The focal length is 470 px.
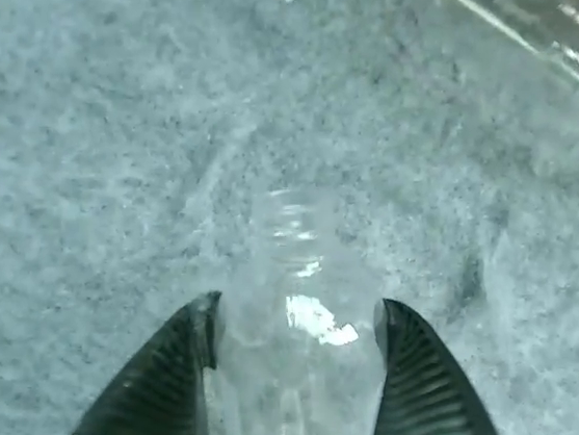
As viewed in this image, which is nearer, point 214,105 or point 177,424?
point 177,424

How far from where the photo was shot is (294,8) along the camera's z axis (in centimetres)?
14.5

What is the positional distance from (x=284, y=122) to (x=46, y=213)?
7.7 centimetres

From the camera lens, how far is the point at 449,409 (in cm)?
8.4

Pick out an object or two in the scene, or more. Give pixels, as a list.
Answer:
- clear capless bottle (294,331)

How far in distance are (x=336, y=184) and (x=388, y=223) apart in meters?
0.021

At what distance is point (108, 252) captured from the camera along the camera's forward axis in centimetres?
14.6

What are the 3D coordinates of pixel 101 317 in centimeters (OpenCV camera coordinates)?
(-5.7, 3.1, 14.6)

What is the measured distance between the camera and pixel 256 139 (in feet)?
0.478

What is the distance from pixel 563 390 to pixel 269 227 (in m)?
0.109

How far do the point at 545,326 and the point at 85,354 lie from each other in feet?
0.474

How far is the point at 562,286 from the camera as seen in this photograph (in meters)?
0.147

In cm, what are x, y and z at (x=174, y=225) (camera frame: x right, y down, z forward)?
(-3.5, 0.2, 14.6)

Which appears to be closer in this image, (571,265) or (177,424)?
(177,424)

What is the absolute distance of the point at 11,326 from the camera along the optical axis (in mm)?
146

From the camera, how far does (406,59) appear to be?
0.477ft

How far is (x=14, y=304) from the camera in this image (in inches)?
5.75
